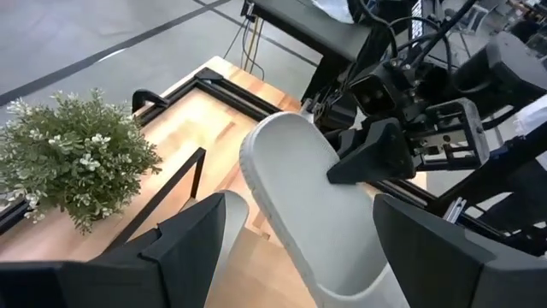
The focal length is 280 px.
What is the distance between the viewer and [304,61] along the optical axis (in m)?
2.778

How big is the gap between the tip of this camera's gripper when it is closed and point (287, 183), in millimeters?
105

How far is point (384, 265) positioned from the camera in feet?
0.657

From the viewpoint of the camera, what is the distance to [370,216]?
0.239 meters

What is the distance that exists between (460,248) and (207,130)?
65.7 centimetres

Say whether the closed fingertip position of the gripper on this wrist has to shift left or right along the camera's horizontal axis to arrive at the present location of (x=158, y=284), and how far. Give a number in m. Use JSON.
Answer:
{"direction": "left", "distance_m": 0.035}

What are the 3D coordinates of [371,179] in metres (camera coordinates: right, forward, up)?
(0.084, 0.245, -0.020)

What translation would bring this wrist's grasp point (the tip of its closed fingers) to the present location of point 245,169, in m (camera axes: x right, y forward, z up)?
(-0.033, 0.098, 0.009)

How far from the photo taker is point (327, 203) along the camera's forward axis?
0.227 m

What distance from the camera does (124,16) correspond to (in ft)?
7.925

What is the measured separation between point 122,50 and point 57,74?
0.508 meters

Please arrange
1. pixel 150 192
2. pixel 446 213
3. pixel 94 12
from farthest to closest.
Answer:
pixel 94 12 > pixel 446 213 > pixel 150 192

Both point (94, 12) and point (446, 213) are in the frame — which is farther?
point (94, 12)

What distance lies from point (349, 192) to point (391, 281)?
80 mm

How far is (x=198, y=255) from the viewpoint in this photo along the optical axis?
7.8 cm

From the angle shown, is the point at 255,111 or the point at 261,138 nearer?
the point at 261,138

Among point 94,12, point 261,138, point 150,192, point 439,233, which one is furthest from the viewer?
point 94,12

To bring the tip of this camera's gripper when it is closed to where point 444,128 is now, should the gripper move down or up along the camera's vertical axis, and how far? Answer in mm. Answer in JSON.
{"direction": "up", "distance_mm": 41}

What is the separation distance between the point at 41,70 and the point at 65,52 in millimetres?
243

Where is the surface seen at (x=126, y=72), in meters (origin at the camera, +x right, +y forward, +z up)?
(-1.090, 1.998, 0.612)

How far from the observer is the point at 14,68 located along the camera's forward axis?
169.5 cm

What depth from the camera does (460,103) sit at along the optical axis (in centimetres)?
20.6

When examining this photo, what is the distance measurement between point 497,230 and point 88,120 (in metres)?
0.961

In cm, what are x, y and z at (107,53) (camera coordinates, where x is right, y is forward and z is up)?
(-126.2, 205.2, 77.1)

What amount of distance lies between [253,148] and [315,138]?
0.192ft

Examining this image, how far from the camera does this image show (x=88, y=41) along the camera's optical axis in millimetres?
2072

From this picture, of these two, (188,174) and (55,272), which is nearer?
(55,272)
